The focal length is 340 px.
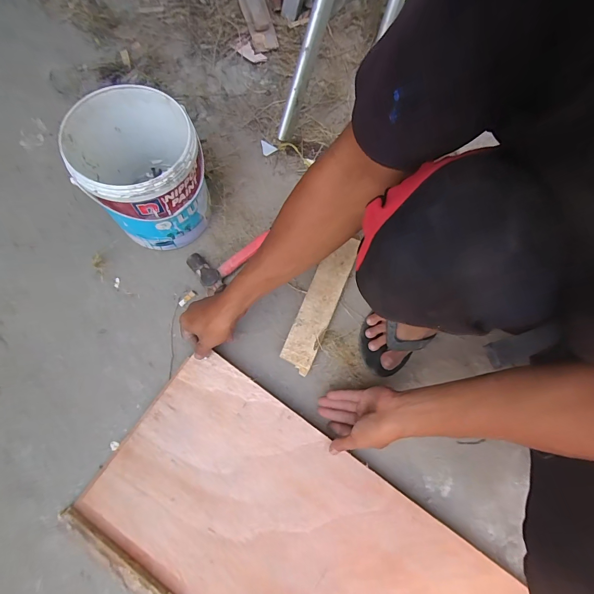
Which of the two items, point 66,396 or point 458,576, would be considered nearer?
point 458,576

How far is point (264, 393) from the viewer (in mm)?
549

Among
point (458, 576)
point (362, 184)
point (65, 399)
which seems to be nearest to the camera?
point (362, 184)

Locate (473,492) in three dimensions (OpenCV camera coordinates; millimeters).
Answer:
(284, 315, 541)

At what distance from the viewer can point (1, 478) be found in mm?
509

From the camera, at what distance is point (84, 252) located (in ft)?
1.95

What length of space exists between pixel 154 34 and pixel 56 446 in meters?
0.81

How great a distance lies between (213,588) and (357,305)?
488 mm

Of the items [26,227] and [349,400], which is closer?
[349,400]

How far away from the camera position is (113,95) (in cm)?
47.6

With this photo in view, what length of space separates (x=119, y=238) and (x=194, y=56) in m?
0.43

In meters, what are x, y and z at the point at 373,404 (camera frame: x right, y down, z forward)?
(0.111, 0.155, 0.488)

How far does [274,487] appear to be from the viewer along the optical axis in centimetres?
51.9

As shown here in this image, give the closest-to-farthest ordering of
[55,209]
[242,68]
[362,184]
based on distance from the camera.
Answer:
[362,184], [55,209], [242,68]

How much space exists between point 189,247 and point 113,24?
0.51 m

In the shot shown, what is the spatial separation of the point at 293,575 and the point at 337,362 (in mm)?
319

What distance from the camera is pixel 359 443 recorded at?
0.47 m

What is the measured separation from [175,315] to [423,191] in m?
0.48

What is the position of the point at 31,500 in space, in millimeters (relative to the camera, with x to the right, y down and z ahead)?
(-405, 311, 514)

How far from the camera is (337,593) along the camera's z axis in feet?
1.61

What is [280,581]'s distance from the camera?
1.622 feet

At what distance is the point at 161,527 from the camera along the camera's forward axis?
1.670 ft

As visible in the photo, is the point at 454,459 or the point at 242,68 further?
the point at 242,68
